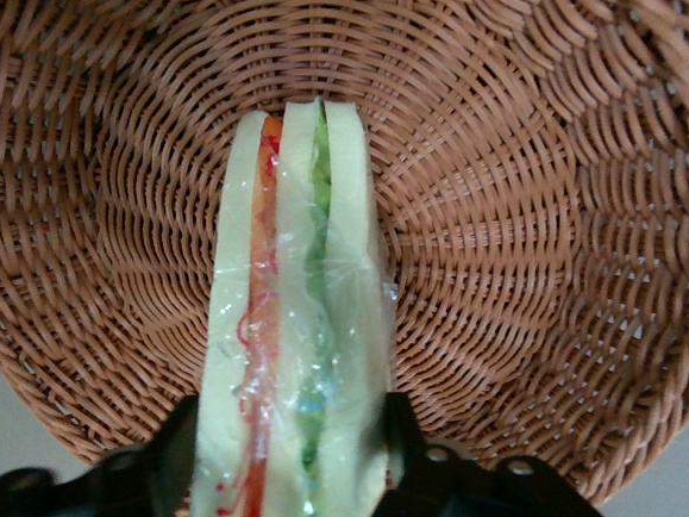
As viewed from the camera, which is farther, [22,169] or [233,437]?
[22,169]

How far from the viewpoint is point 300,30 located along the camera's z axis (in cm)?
17.0

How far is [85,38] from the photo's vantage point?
0.17m

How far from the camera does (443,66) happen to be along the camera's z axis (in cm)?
16.8

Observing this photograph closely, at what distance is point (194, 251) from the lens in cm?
21.4

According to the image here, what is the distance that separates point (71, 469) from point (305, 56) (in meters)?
0.29

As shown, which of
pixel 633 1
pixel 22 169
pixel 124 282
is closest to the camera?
pixel 633 1

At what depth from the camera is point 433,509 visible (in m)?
0.09

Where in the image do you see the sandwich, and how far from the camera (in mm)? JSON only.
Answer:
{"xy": [294, 356], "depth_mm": 136}

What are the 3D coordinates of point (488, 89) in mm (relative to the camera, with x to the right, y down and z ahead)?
(53, -62, 168)

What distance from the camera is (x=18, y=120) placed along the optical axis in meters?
0.18

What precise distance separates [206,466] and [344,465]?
39mm

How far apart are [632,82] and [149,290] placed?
0.21 meters

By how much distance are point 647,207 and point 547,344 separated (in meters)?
0.07

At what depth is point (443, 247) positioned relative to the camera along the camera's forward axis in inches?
7.68

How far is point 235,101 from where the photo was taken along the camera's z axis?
0.611ft

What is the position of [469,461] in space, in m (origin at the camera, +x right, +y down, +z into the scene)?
(0.030, 0.049, 0.112)

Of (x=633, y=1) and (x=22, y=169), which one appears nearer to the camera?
(x=633, y=1)
